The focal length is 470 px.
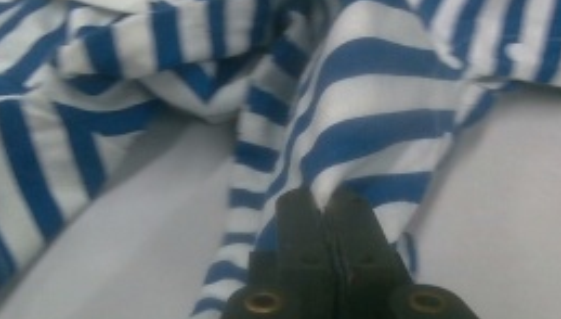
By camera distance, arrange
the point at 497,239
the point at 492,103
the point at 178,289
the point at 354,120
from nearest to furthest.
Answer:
the point at 354,120, the point at 178,289, the point at 497,239, the point at 492,103

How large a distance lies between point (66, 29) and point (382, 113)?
0.137 meters

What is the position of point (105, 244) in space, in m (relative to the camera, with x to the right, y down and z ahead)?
(-0.056, 0.027, 0.148)

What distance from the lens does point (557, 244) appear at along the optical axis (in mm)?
167

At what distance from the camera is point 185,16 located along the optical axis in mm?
148

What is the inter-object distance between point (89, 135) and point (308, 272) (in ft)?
0.353

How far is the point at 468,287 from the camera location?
15.3 cm

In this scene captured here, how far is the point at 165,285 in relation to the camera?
0.142m

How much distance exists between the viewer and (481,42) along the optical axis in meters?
0.196

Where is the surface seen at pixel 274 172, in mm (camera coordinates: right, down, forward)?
(-2, 4, 147)

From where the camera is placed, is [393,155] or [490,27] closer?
[393,155]

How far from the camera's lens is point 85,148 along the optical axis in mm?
156

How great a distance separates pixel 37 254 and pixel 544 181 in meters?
0.184

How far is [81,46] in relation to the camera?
0.137m

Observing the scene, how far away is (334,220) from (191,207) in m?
0.077

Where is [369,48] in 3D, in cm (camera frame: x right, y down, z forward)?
(2.3, -2.9, 12.7)

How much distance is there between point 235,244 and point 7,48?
0.120 m

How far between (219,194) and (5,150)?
0.225 ft

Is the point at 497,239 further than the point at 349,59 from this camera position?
Yes

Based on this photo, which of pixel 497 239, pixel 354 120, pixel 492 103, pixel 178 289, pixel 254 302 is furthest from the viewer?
pixel 492 103

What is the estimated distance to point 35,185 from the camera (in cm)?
14.9

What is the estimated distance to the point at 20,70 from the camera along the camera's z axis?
178 mm
